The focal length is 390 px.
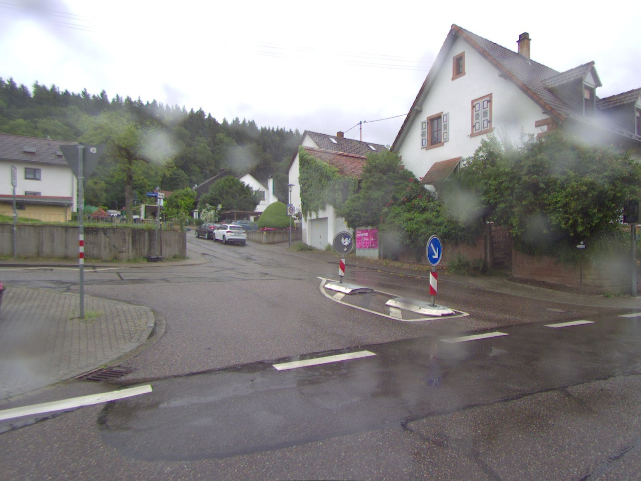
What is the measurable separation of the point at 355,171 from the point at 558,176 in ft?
49.4

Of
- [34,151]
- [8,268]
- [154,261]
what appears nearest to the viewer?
[8,268]

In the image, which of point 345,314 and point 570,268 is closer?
point 345,314

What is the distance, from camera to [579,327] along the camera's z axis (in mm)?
13033

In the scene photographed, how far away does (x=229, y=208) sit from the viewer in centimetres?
4713

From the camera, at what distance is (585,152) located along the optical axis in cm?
1243

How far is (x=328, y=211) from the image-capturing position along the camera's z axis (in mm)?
25926

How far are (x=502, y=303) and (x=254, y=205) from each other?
172 feet

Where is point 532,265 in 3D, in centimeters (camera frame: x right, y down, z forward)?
(780, 87, 1448)

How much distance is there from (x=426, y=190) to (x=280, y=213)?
16.8 meters

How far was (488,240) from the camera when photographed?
1609 cm

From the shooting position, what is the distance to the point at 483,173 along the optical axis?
1402 centimetres

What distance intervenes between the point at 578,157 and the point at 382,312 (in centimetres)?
894

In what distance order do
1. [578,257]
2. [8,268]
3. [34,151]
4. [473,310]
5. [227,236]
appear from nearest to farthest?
1. [473,310]
2. [8,268]
3. [578,257]
4. [227,236]
5. [34,151]

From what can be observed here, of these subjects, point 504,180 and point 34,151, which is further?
point 34,151

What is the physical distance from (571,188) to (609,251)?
2885mm

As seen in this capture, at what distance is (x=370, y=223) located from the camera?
70.5 feet

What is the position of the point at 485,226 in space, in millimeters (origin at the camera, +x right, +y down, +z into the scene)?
(6756, -539, 16123)

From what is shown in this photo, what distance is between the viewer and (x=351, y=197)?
22747 millimetres

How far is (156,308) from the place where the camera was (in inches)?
306

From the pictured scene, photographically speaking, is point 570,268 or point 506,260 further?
point 506,260

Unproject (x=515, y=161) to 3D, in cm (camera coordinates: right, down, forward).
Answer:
(650, -253, 1313)

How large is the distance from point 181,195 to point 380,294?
58.0 meters
